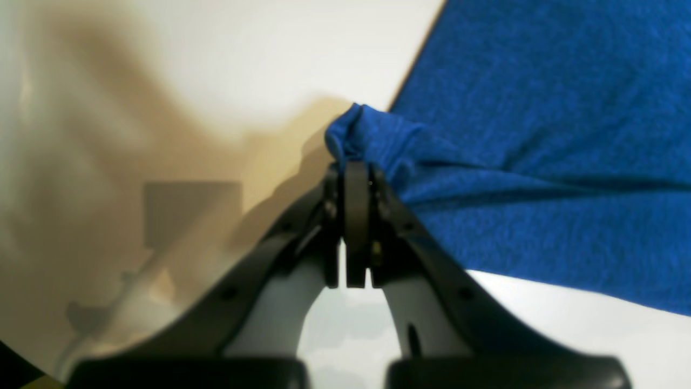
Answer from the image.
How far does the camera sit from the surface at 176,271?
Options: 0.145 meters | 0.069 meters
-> 0.145 meters
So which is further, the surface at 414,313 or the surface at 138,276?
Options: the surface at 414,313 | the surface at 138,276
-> the surface at 138,276
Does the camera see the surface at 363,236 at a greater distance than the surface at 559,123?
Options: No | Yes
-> No
